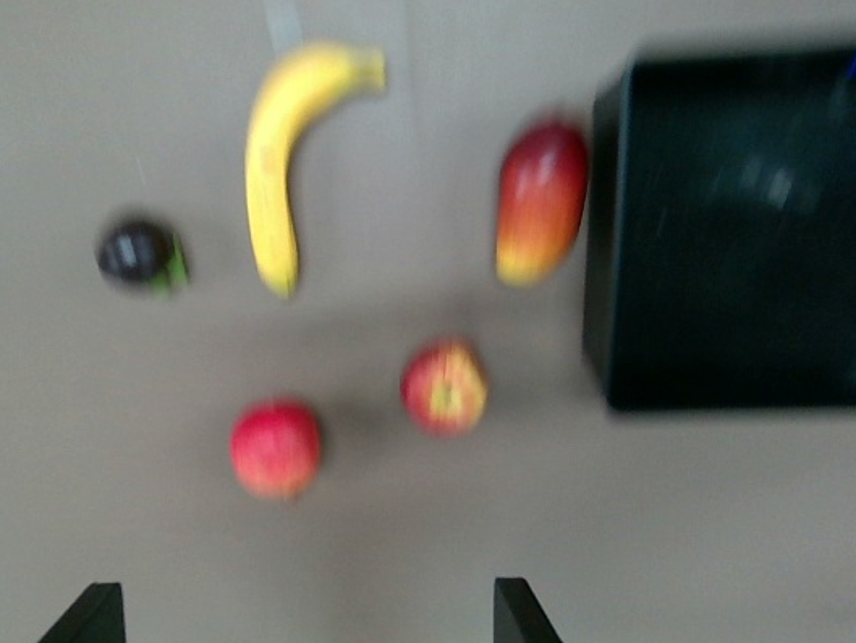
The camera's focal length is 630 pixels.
(1) If the small plain red fruit located at column 274, row 442 is nudged a bit to the right in the camera view, does the horizontal gap between it and the apple located at column 442, row 381 shrink?
Solution: yes
(2) If a vertical line swept across the image from left to right, which would it hit last: the small plain red fruit located at column 274, row 442 or the apple located at column 442, row 381?
Solution: the apple
